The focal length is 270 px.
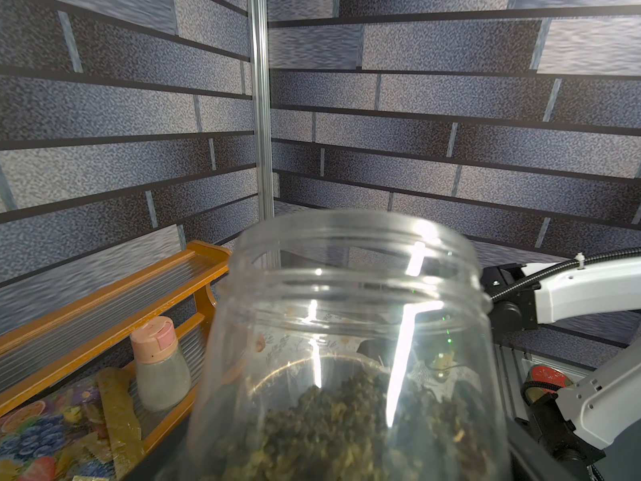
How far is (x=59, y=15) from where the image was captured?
40.5cm

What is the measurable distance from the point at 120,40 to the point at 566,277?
0.728 metres

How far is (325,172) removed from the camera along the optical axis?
0.765 meters

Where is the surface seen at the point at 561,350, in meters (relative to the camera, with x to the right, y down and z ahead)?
(0.624, 0.265, 0.652)

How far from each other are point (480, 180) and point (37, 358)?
764mm

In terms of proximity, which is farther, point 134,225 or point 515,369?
point 515,369

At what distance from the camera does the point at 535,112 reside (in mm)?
514

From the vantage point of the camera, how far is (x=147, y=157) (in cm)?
54.7

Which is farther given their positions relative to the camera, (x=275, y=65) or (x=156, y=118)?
(x=275, y=65)

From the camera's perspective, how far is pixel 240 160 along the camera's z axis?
2.531 feet

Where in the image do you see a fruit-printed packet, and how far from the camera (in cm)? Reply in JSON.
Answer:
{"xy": [35, 429], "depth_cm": 31.9}

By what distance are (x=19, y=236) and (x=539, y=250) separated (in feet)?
3.111

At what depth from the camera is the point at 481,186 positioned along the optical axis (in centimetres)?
60.0

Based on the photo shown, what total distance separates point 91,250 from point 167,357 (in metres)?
0.262

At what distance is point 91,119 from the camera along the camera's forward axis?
0.460m

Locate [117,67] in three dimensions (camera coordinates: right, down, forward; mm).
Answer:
(-337, -271, 477)

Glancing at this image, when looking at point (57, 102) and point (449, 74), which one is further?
point (449, 74)

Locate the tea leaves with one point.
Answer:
(346,424)

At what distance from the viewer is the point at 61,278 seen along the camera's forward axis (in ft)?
1.520
